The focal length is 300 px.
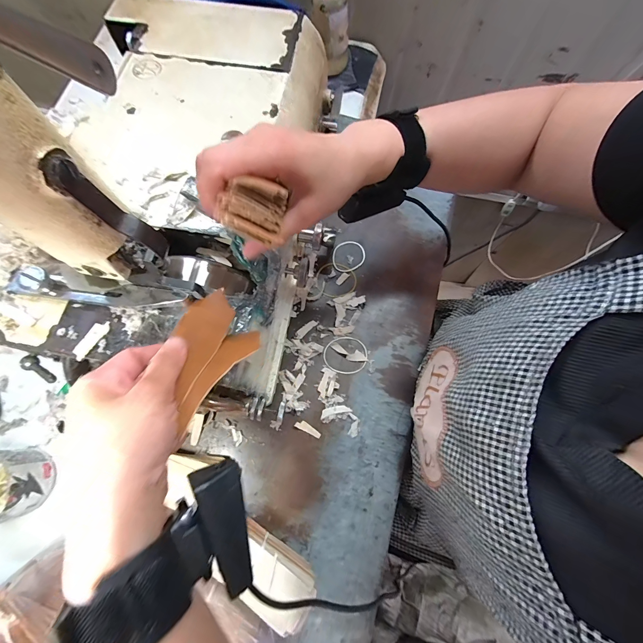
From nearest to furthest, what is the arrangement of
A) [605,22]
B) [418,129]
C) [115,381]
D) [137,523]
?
[137,523] → [115,381] → [418,129] → [605,22]

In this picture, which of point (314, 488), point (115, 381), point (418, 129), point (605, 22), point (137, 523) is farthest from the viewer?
point (605, 22)

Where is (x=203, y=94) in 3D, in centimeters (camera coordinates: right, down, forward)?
(-12.9, -24.8, 33.2)

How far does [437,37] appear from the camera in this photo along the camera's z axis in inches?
20.26

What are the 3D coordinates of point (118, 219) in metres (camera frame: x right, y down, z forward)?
(-0.110, -0.055, 0.165)

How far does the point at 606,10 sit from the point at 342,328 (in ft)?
2.520

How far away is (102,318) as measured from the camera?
254 millimetres

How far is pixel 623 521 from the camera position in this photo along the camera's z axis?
145mm

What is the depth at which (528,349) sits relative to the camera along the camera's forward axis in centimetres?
19.7

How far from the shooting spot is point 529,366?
0.191 metres

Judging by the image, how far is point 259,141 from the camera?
0.633 ft

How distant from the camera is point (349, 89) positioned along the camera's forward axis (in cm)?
50.8

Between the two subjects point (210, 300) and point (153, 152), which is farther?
point (153, 152)

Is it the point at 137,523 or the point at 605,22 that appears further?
the point at 605,22

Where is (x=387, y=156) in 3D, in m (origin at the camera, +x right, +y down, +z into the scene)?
(0.051, -0.127, 0.236)

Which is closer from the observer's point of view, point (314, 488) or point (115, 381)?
point (115, 381)

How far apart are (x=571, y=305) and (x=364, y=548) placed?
307 mm

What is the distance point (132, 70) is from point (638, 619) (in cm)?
57.3

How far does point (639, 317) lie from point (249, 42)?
0.459 meters

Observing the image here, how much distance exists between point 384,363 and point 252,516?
229 mm

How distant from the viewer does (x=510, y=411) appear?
0.190m

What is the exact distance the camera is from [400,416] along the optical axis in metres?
0.371

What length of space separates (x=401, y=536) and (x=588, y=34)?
3.261 feet
